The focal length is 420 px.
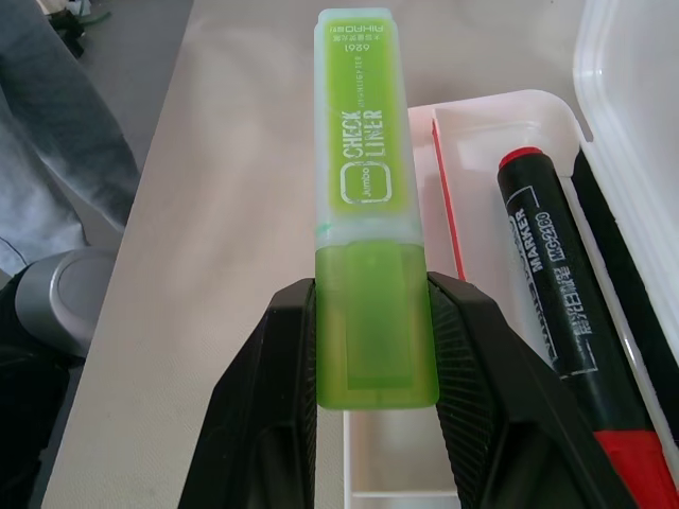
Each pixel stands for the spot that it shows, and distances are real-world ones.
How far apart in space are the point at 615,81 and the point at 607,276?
0.269 feet

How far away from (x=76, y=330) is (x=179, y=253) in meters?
0.203

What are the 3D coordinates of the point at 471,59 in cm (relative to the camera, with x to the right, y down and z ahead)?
(6.4, -9.1, 19.4)

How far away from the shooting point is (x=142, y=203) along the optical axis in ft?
0.657

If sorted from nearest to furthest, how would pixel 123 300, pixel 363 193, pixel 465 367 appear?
pixel 465 367 → pixel 363 193 → pixel 123 300

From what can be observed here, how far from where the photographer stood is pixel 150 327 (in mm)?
164

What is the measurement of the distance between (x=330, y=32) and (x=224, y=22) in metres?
0.183

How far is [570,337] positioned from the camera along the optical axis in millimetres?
123

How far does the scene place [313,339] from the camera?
80 mm

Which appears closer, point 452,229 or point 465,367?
point 465,367

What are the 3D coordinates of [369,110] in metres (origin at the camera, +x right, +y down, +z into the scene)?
(0.009, -0.036, 0.105)

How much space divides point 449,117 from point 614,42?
71 mm

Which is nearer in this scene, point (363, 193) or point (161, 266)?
point (363, 193)

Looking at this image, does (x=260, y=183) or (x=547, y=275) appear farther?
(x=260, y=183)

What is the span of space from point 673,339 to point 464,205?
7.5 centimetres

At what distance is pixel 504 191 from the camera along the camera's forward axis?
0.504 feet

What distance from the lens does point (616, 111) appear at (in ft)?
0.519

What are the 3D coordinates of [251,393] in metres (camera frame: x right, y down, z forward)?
(-0.012, 0.021, 0.061)

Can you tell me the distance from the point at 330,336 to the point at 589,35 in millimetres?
171

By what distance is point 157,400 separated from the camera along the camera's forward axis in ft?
0.484

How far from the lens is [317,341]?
8.7cm

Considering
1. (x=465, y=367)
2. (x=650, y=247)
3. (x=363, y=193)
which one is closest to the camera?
(x=465, y=367)

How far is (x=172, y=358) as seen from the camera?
0.154m
